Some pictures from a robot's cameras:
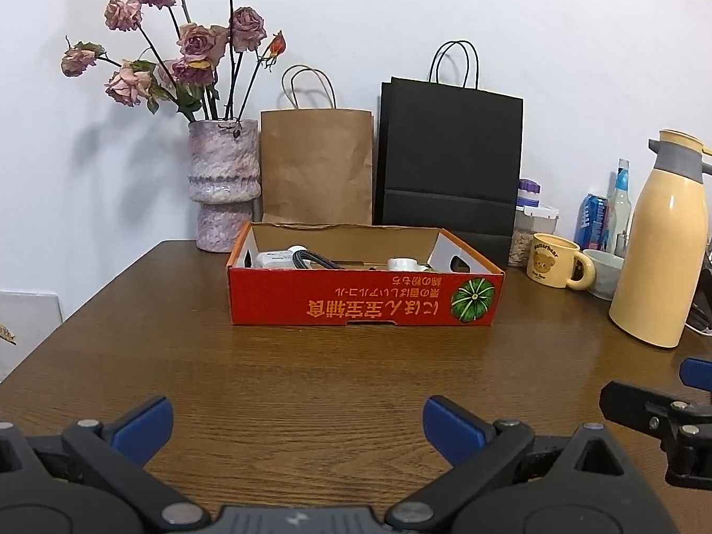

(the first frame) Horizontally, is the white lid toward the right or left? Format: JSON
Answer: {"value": "right"}
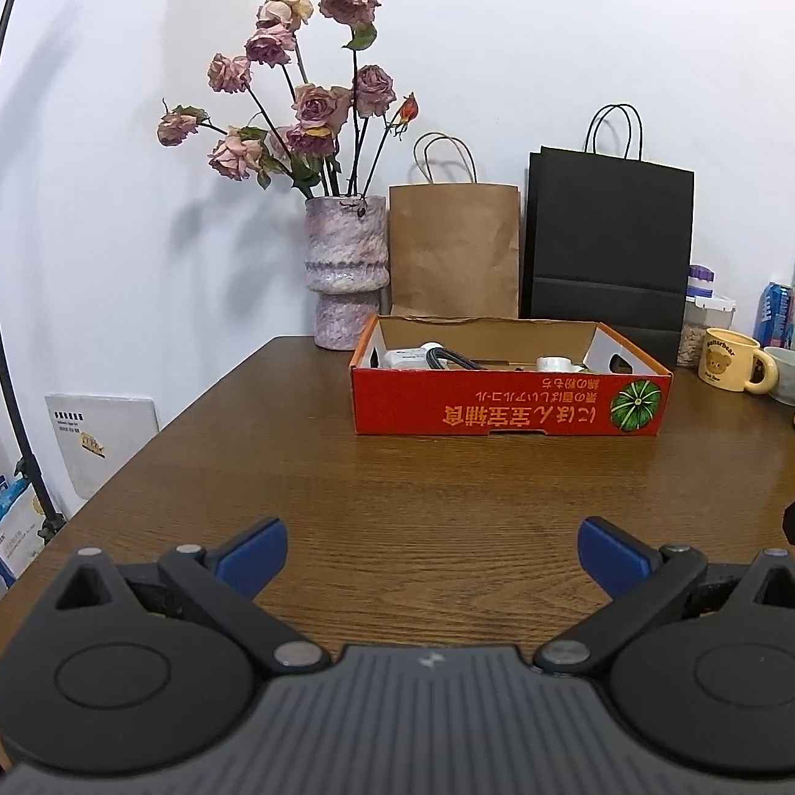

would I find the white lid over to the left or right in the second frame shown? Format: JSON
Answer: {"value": "right"}
